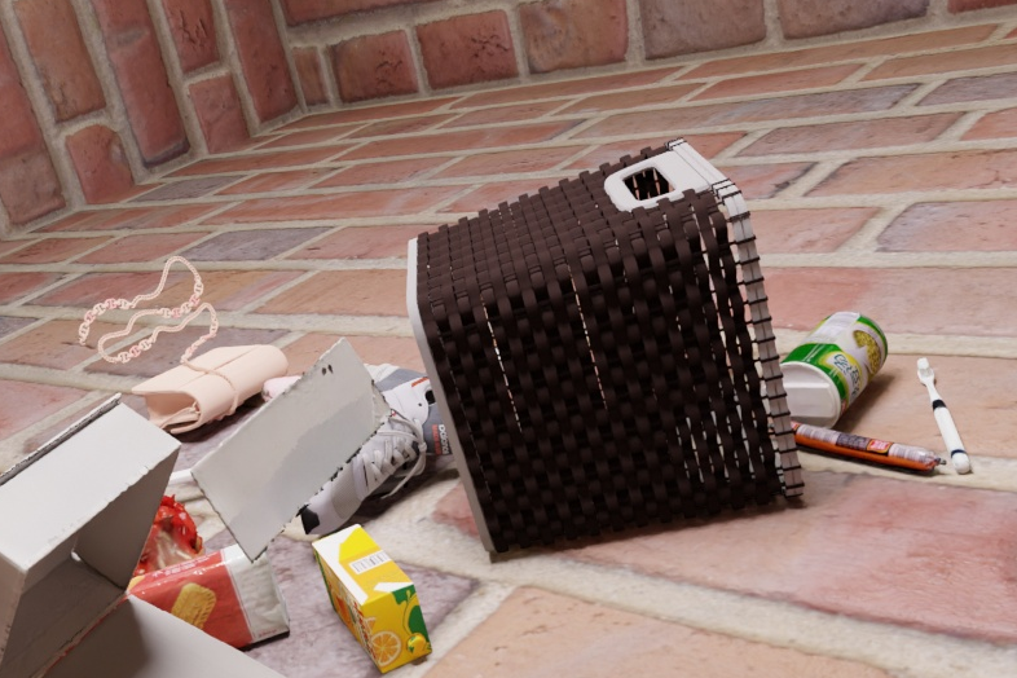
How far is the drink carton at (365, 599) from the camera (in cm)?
87.5
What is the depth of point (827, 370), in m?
0.98
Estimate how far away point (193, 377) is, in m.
1.30
